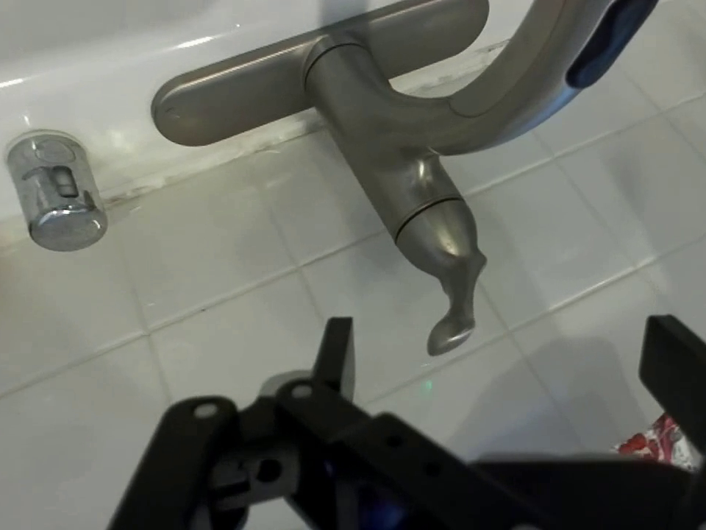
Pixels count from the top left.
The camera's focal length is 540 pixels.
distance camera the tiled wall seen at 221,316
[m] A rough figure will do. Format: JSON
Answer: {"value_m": 0.39}
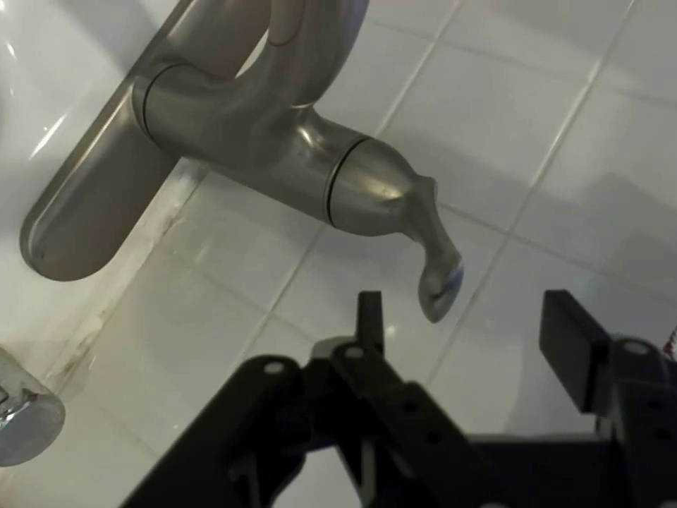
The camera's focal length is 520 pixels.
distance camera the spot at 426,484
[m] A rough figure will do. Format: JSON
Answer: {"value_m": 0.07}
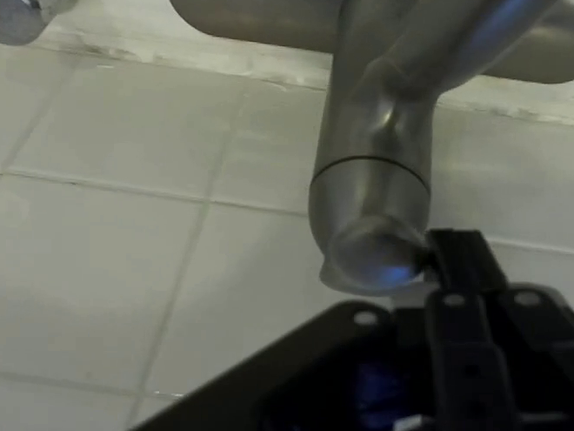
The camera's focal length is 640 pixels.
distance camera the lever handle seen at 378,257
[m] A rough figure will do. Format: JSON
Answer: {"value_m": 0.24}
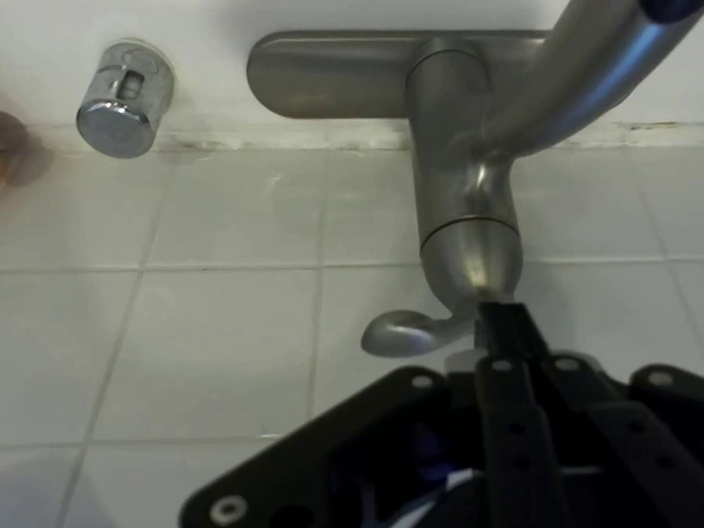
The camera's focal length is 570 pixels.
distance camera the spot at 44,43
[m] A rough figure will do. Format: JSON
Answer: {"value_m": 0.38}
